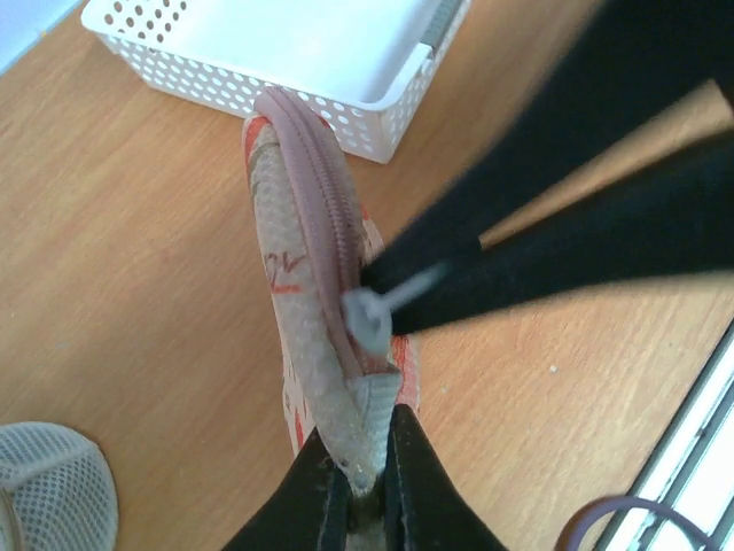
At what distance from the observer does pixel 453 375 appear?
319 mm

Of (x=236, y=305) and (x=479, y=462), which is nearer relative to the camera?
(x=479, y=462)

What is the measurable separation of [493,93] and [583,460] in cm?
29.8

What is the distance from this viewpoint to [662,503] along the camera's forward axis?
27.4 cm

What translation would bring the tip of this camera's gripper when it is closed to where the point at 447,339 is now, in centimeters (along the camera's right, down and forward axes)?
(6.1, 1.5, 23.2)

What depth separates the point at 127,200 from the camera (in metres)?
0.413

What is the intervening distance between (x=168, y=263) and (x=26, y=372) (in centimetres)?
14.6

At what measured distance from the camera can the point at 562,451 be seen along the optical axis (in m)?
0.292

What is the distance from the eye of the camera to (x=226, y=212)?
1.285ft

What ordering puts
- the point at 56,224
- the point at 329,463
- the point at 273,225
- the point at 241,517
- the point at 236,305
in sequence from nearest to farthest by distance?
the point at 329,463 → the point at 273,225 → the point at 241,517 → the point at 236,305 → the point at 56,224

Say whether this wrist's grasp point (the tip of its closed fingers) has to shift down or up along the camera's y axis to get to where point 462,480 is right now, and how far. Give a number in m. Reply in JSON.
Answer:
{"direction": "down", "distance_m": 0.104}

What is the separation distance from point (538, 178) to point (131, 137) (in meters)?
0.470

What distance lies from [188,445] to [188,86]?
308 mm

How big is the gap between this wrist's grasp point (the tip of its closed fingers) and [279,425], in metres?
0.253

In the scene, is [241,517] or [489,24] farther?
[489,24]

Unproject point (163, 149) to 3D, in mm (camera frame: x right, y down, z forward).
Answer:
(-191, -117, 426)

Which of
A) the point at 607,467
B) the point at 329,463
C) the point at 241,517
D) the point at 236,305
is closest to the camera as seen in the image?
the point at 329,463

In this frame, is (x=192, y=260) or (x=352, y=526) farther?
(x=192, y=260)

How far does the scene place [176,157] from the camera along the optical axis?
0.420 metres

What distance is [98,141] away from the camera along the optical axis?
0.441 m

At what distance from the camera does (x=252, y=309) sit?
359 mm

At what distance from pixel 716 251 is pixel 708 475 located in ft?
1.029

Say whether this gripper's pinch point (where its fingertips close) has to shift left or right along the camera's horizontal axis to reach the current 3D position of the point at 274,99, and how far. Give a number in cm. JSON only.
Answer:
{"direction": "left", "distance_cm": 2.1}

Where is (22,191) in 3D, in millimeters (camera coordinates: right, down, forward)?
(-334, -79, 435)

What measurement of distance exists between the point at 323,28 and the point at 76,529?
0.460 metres

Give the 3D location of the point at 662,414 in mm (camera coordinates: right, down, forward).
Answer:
(195, 93, 290)

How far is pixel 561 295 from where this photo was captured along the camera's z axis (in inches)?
2.37
